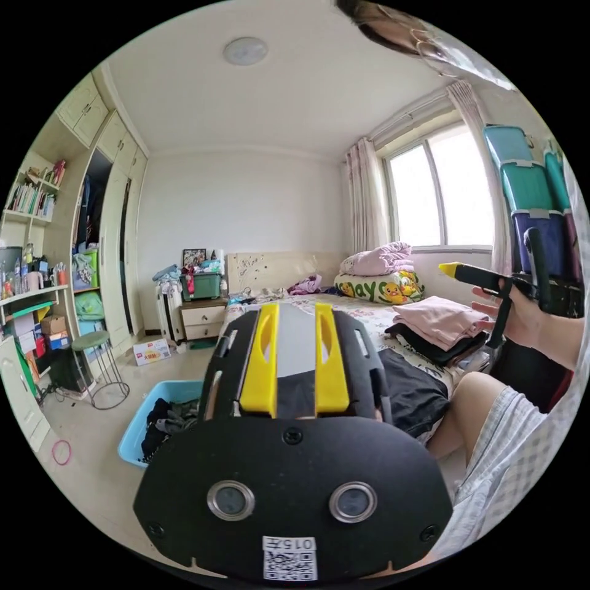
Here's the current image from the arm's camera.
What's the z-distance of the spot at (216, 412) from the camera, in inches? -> 2.2 in
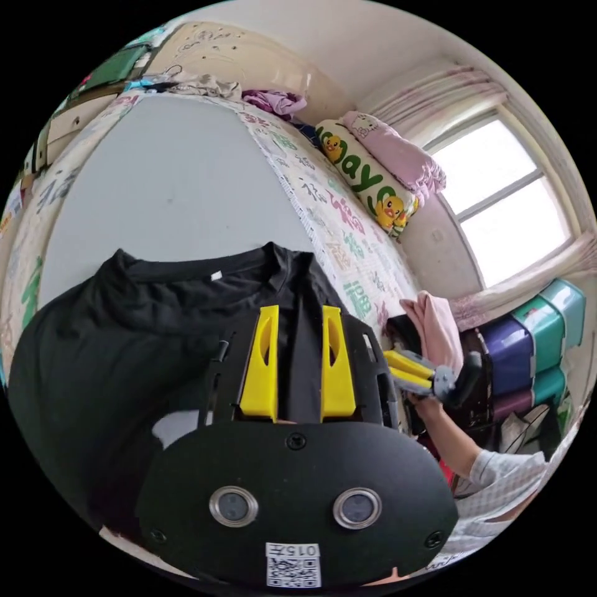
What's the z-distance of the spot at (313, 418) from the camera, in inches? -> 7.6 in
